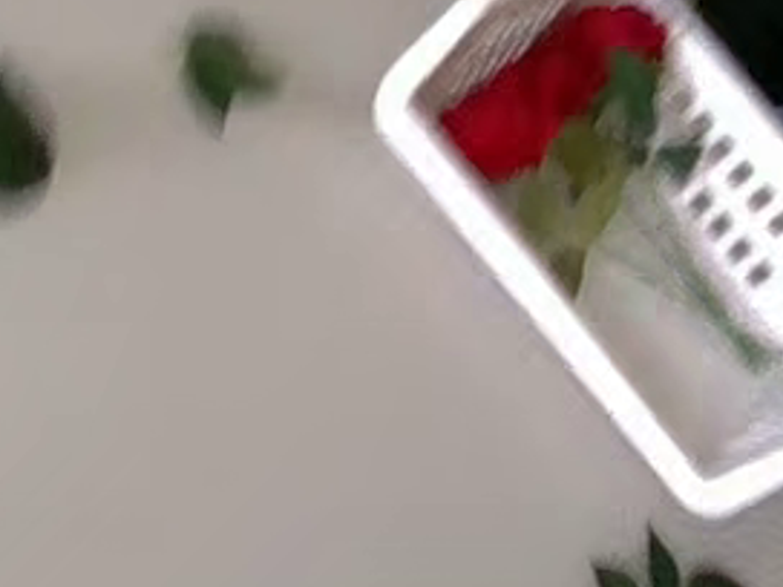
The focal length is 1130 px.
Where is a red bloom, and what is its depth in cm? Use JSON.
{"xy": [519, 113], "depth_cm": 83.2}
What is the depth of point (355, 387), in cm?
67.0
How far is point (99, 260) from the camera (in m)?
0.615
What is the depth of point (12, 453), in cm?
53.5
